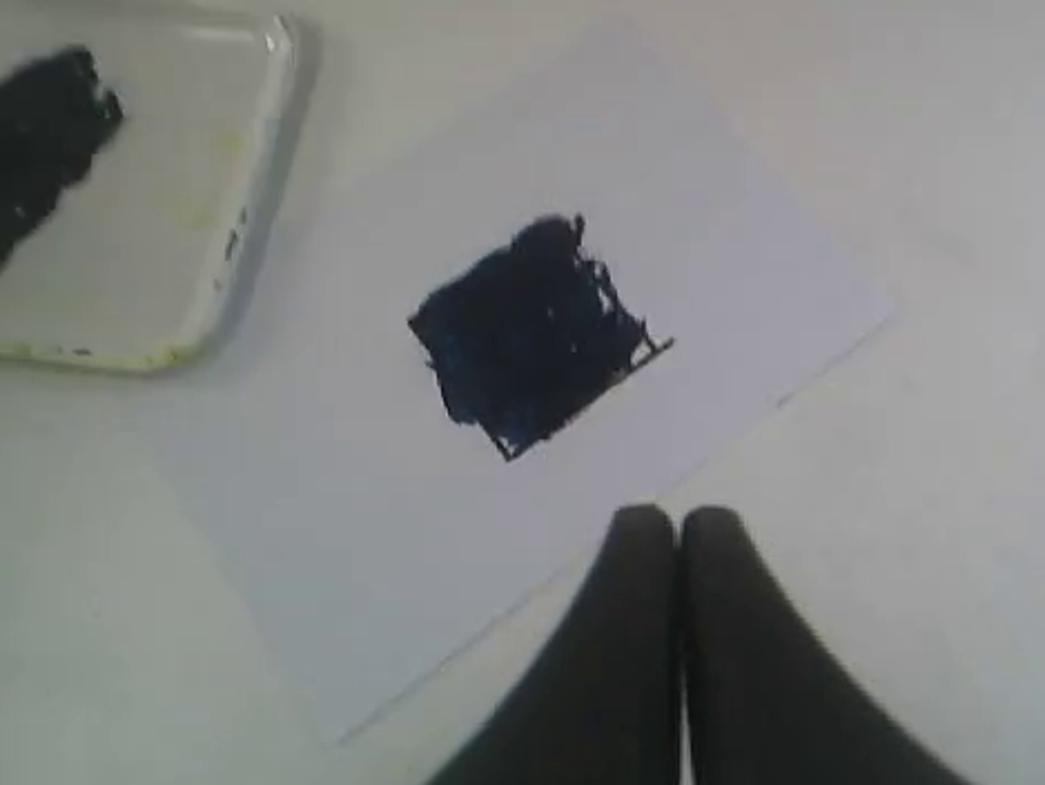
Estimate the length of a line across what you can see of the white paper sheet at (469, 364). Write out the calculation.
True size ≈ 28.8 cm
Opposite edges: (219, 557), (746, 153)
Size in pixels = √((746 − 219)² + (557 − 153)²) = 664 px
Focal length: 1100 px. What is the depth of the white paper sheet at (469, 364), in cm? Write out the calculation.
Depth = focal length × true size ÷ size in pixels = 1100 × 28.8 ÷ 664 = 47.7 cm
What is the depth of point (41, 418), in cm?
46.5
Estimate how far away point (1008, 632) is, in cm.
41.7
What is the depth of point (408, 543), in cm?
43.6
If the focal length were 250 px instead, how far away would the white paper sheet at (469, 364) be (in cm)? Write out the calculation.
Depth = focal length × true size ÷ size in pixels = 250 × 28.8 ÷ 664 = 10.8 cm
